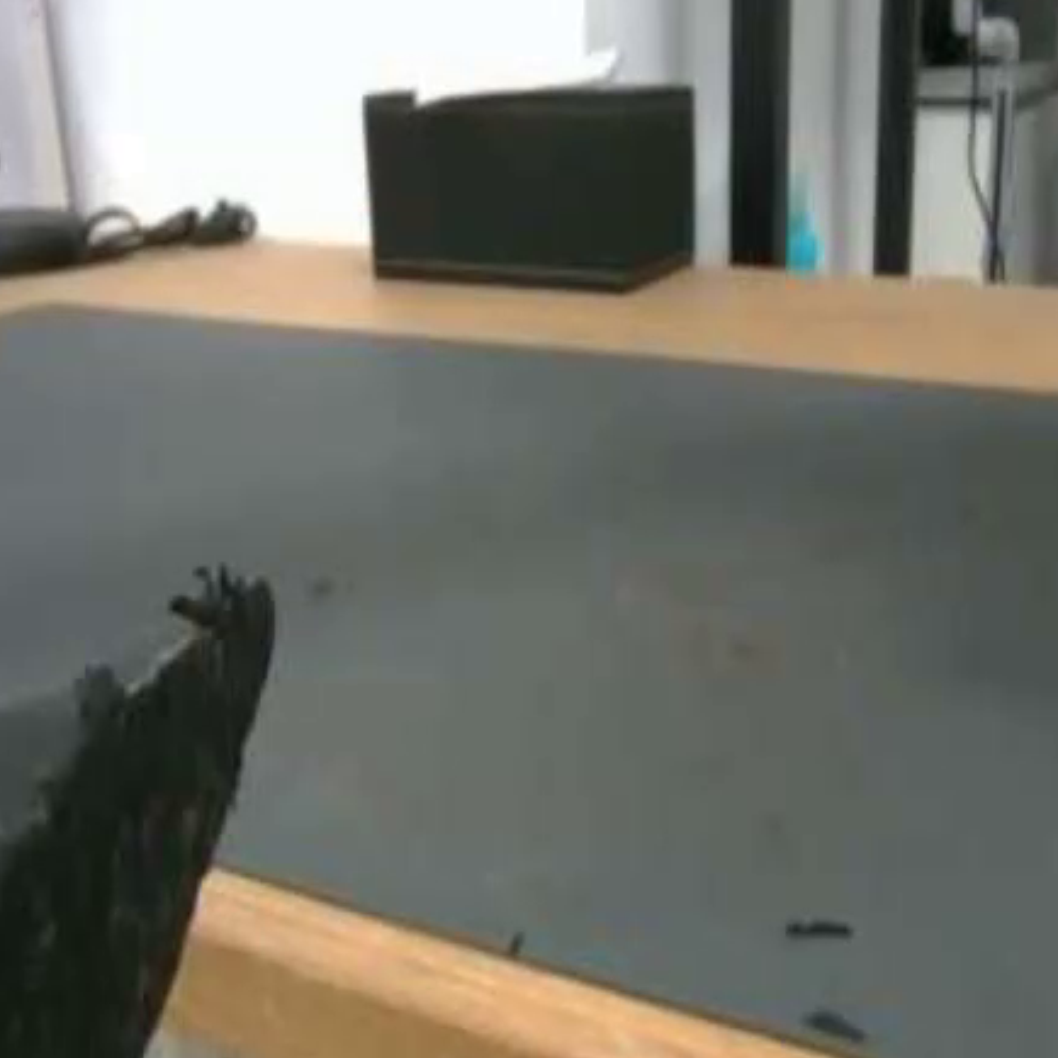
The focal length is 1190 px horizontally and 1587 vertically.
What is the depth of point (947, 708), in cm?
32.5
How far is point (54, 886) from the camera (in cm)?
9.0
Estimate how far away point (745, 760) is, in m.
0.31
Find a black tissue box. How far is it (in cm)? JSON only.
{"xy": [511, 186], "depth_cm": 78.4}
